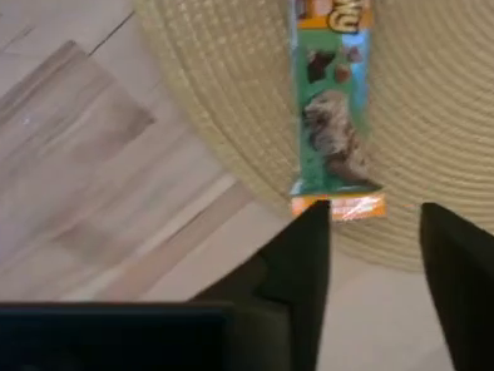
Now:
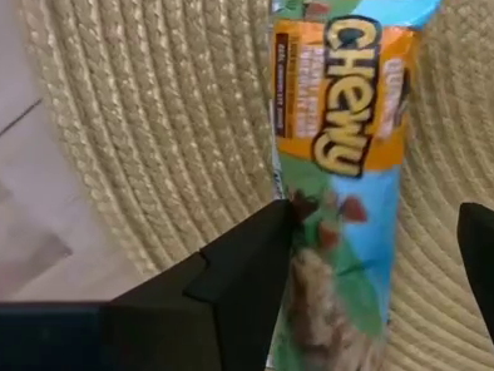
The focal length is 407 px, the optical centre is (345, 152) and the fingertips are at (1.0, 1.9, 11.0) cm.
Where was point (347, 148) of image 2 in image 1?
[350, 16]
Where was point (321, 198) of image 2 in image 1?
[336, 50]
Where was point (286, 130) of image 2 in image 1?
[308, 14]
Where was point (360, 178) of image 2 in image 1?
[357, 34]
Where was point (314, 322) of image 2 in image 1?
[335, 137]
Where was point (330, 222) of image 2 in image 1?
[344, 63]
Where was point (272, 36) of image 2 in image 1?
out of view
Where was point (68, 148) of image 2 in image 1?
[153, 44]
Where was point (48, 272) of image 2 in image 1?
[139, 137]
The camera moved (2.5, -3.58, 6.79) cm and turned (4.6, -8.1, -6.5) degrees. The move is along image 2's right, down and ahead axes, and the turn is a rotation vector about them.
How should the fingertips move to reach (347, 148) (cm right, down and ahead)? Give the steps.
Same point in image 1: (350, 16)
Lens distortion: small
Without the rotation = (350, 16) rotated by (-4.6, 8.1, 6.5) degrees = (421, 54)
Shift in y = 54 - 148 = -94 px
Pixels from centre = 54 - 152 = -98 px
Depth = (focal length · move down - pixels from centre · move ahead) / shift = (407 · (-3.58) - (-98) · 6.79) / (-94) = (-1457.06 - (-665.42)) / (-94) = -791.64 / (-94) = 8.4 cm
Right of the camera = (x - centre x) · depth / focal length = (347 - 345) · 8.4 / 407 = 0.0 cm
Down from the camera = (y - centre y) · depth / focal length = (148 - 152) · 8.4 / 407 = -0.1 cm
From the fingertips = (right, down, depth) - fingertips = (0.0, -0.1, 8.4) - (1.0, 1.9, 11.0) = (-1.0, -2.0, -2.6) cm
Between the fingers? no
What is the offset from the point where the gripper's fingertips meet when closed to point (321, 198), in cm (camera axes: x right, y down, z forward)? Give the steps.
Same point in image 1: (336, 50)
Lens distortion: small
Without the rotation = (336, 50) rotated by (-4.6, 8.1, 6.5) degrees = (403, 86)
Shift in y = 86 - 198 = -112 px
Pixels from centre = 86 - 152 = -66 px
Depth = (focal length · move down - pixels from centre · move ahead) / shift = (407 · (-3.58) - (-66) · 6.79) / (-112) = (-1457.06 - (-448.14)) / (-112) = -1008.92 / (-112) = 9.0 cm
Right of the camera = (x - centre x) · depth / focal length = (321 - 345) · 9.0 / 407 = -0.5 cm
Down from the camera = (y - centre y) · depth / focal length = (198 - 152) · 9.0 / 407 = 1.0 cm
From the fingertips = (right, down, depth) - fingertips = (-0.5, 1.0, 9.0) - (1.0, 1.9, 11.0) = (-1.5, -0.9, -2.0) cm
Between the fingers? maybe
